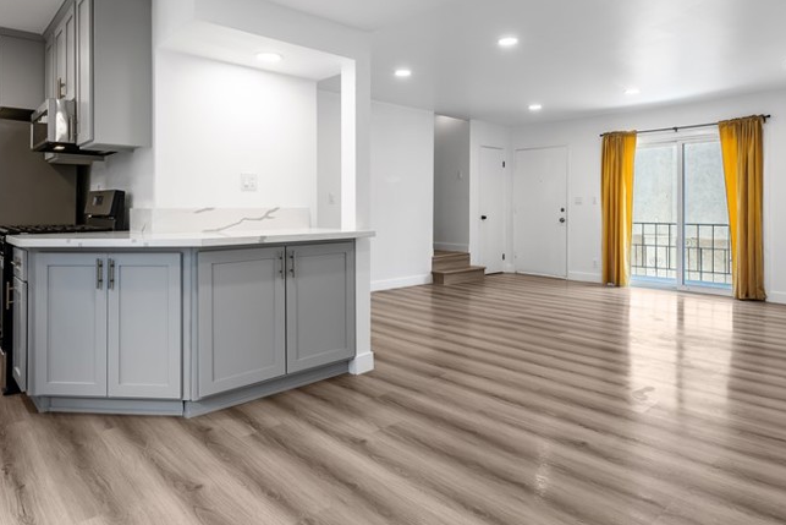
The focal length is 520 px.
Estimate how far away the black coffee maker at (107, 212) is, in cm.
380.3
